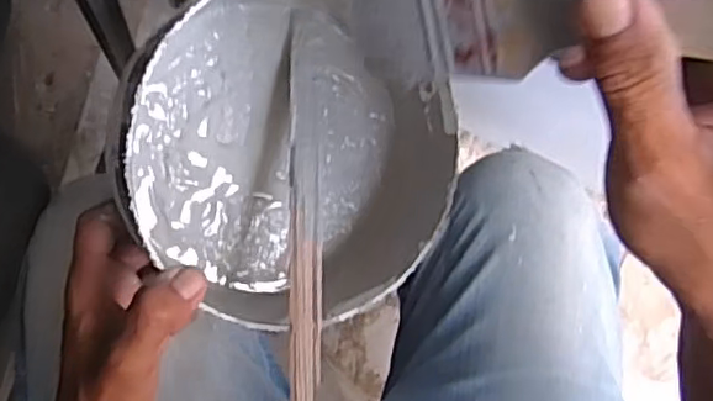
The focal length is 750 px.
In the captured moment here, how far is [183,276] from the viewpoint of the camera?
341mm

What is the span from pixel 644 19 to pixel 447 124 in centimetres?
19.0

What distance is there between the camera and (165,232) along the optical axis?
0.41m

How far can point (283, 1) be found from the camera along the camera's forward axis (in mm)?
425

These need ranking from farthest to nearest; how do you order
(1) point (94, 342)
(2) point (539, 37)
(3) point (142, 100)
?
(3) point (142, 100) → (1) point (94, 342) → (2) point (539, 37)

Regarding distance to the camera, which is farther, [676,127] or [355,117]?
[355,117]

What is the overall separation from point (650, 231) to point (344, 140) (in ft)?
0.75

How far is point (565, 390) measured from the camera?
529 mm

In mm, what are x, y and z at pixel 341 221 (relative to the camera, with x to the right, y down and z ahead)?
(-10, 13, 457)

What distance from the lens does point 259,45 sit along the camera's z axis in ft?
1.39

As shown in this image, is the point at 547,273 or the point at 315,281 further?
the point at 547,273

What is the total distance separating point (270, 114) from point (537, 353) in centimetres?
25.5

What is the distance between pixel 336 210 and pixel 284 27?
0.11 metres

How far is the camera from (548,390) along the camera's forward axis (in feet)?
1.73

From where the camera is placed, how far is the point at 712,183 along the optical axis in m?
0.24

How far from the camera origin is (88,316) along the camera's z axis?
0.36 metres

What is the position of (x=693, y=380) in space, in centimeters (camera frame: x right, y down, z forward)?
(13.9, 7.5, 32.3)

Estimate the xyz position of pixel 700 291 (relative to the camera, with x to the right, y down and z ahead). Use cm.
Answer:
(11.4, 3.1, 26.0)

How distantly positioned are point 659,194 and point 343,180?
23.9 centimetres

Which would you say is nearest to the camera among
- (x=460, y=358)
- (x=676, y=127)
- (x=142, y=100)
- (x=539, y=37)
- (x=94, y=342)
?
(x=676, y=127)

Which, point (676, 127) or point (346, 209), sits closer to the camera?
point (676, 127)

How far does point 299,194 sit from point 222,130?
0.216ft

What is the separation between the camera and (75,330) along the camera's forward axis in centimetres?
36.0
